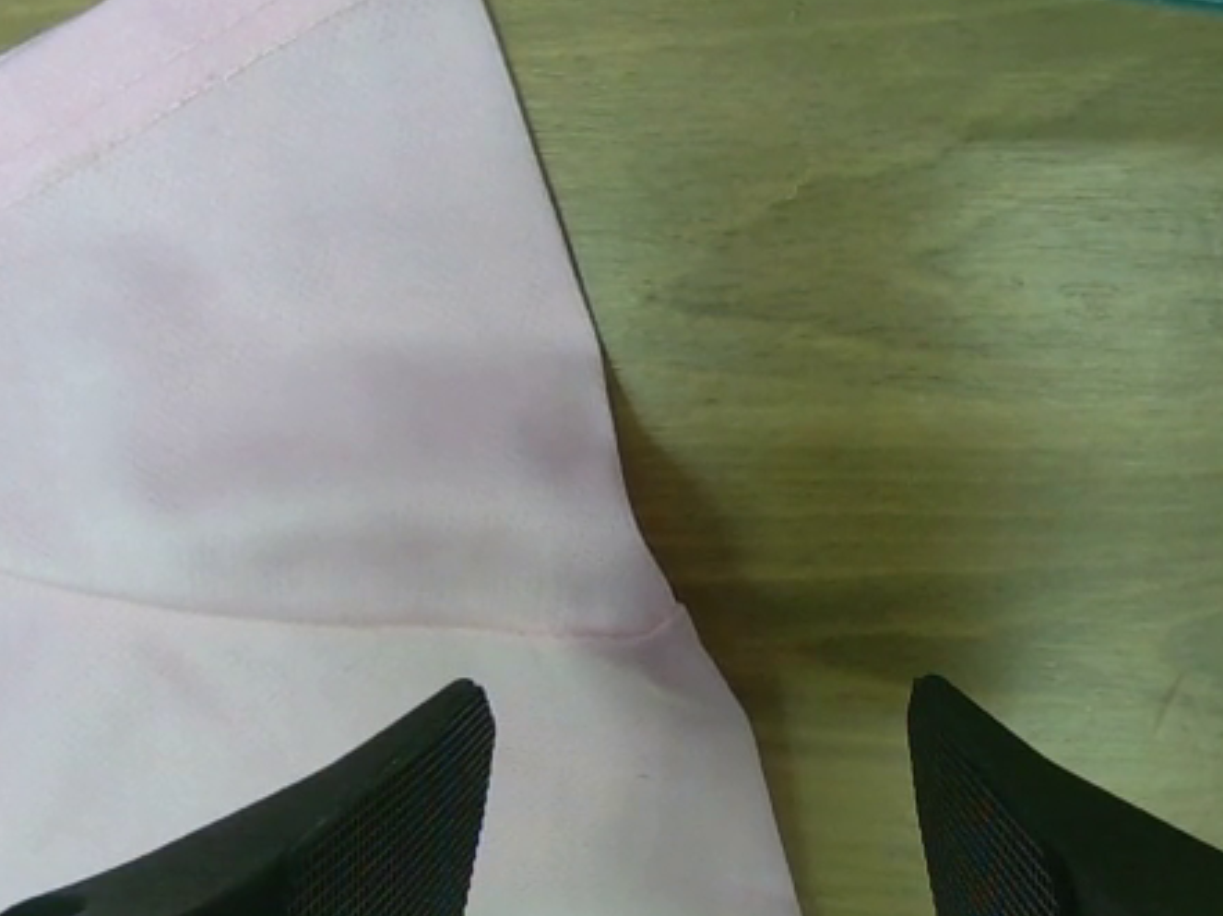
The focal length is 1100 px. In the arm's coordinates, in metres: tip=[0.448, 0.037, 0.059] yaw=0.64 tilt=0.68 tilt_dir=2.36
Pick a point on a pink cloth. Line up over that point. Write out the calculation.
Pink cloth: at (233, 449)
Going straight down, the gripper lands at: (732, 629)
Error right in the image ~ -0.087 m
Error up in the image ~ 0.031 m
Image right, in the arm's axes = (cos(yaw), sin(yaw)) = (cos(0.64), sin(0.64)) = (0.802, 0.597)
Image up, in the arm's axes = (-sin(yaw), cos(yaw)) = (-0.597, 0.802)
Move = error right * image right + error up * image up = -0.087 * (0.802, 0.597) + 0.031 * (-0.597, 0.802) = (-0.088, -0.027) m
Goal = tip + move = (0.448, 0.037) + (-0.088, -0.027) = (0.360, 0.010) m
Length of the move = sqrt((-0.088)**2 + (-0.027)**2) = 0.092 m
Lined up before moving (within 0.02 m)? 0.092 >= 0.02, so no
